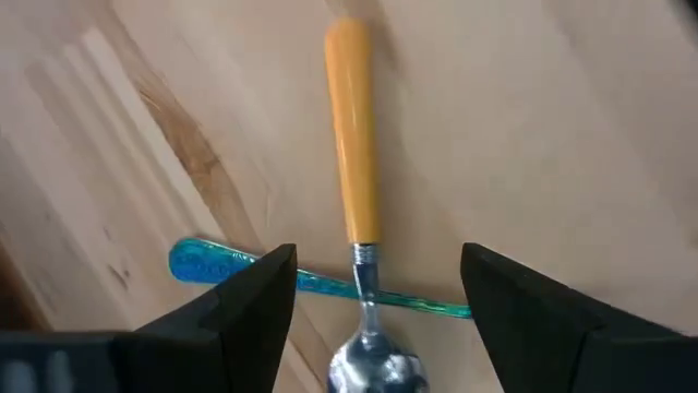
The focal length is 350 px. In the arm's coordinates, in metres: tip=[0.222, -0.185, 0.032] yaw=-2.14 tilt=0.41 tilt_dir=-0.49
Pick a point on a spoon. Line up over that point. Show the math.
Spoon: pixel (351, 142)
Going straight down, the gripper lands at: (378, 249)
Gap right in the image: about -0.012 m
Gap up in the image: about 0.046 m
Image right, in the arm's axes = (cos(yaw), sin(yaw)) = (cos(-2.14), sin(-2.14)) = (-0.539, -0.842)
Image up, in the arm's axes = (-sin(yaw), cos(yaw)) = (0.842, -0.539)
Move = gap right * image right + gap up * image up = -0.012 * (-0.539, -0.842) + 0.046 * (0.842, -0.539) = (0.045, -0.015) m
Target = tip + move = (0.222, -0.185) + (0.045, -0.015) = (0.267, -0.200) m
Distance to move = sqrt(0.045^2 + (-0.015)^2) = 0.047 m
Lined up to begin with (within 0.02 m)? 0.047 >= 0.02, so no
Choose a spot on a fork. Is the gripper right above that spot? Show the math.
Fork: pixel (214, 263)
Going straight down, the gripper lands at: (378, 249)
Gap right in the image: about -0.074 m
Gap up in the image: about -0.007 m
Image right, in the arm's axes = (cos(yaw), sin(yaw)) = (cos(-2.14), sin(-2.14)) = (-0.539, -0.842)
Image up, in the arm's axes = (-sin(yaw), cos(yaw)) = (0.842, -0.539)
Move = gap right * image right + gap up * image up = -0.074 * (-0.539, -0.842) + (-0.007) * (0.842, -0.539) = (0.034, 0.066) m
Target = tip + move = (0.222, -0.185) + (0.034, 0.066) = (0.256, -0.119) m
Distance to move = sqrt(0.034^2 + 0.066^2) = 0.074 m
Lined up (within 0.02 m)? 0.074 >= 0.02, so no
